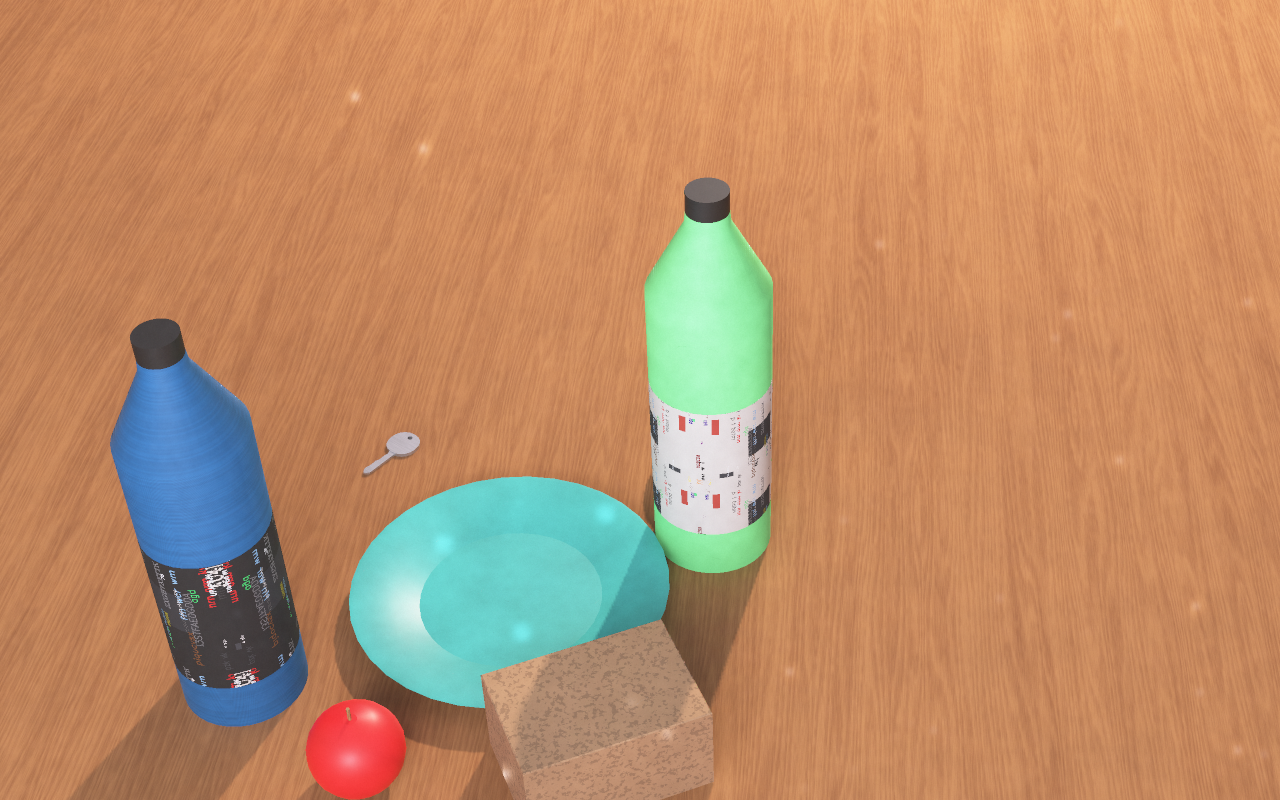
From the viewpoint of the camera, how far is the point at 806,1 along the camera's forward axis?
6.679ft

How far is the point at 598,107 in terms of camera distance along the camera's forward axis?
1879mm

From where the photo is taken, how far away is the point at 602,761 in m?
1.157

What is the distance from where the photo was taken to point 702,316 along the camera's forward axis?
1211mm

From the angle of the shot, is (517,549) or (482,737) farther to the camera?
(517,549)

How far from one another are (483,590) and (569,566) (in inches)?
2.63

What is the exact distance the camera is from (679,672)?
1.195 metres

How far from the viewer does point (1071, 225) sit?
1.687 meters

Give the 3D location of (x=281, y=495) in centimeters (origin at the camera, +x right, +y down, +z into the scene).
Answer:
(-28.3, 7.6, 144.5)

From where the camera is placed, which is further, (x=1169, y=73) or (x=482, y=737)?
(x=1169, y=73)

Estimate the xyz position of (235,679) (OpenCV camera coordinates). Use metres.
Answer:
(-0.273, 0.189, 1.235)

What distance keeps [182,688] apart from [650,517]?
1.217 ft

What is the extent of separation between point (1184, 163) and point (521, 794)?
970 millimetres

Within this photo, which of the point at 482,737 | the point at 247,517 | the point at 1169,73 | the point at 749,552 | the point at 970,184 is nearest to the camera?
the point at 247,517

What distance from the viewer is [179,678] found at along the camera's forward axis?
49.98 inches

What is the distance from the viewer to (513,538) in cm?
139.2

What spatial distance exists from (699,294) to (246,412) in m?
0.303
